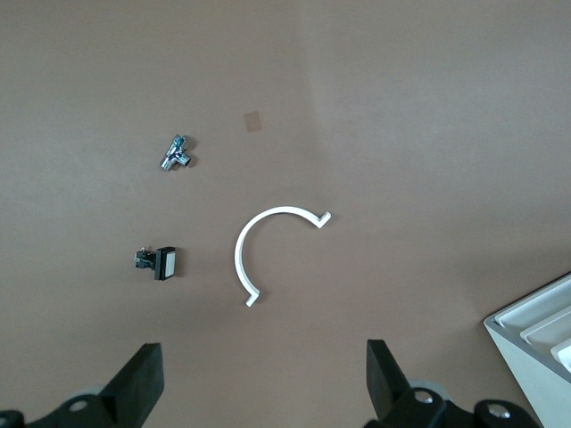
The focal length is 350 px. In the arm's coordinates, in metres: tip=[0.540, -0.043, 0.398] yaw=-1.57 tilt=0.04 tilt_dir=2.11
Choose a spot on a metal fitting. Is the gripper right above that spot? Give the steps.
Metal fitting: pixel (175, 155)
Where the gripper would land: (290, 229)
Offset right in the picture ≈ -0.180 m
Offset up in the picture ≈ 0.122 m
Picture right, in the arm's axes = (cos(yaw), sin(yaw)) = (cos(-1.57), sin(-1.57)) = (0.001, -1.000)
Picture up, in the arm's axes = (-sin(yaw), cos(yaw)) = (1.000, 0.001)
Move = offset right × picture right + offset up × picture up = -0.180 × (0.001, -1.000) + 0.122 × (1.000, 0.001) = (0.122, 0.180) m
Goal = tip + move = (0.540, -0.043) + (0.122, 0.180) = (0.662, 0.137) m
Length of the move = √(0.122² + 0.180²) = 0.217 m
Lined up (within 0.02 m)? 0.217 ≥ 0.02, so no
